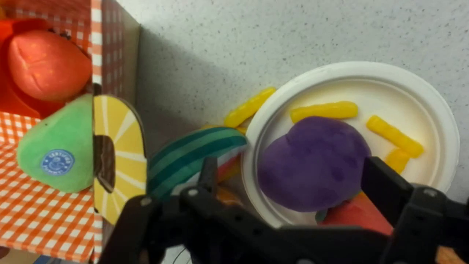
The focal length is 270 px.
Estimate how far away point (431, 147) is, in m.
0.22
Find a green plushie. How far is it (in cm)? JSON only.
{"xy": [54, 151], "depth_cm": 19.6}
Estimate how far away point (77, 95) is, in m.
0.23
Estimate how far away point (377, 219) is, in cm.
19.9
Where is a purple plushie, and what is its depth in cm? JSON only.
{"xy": [310, 168], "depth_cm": 18.9}
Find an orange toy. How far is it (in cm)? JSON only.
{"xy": [49, 65], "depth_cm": 18.7}
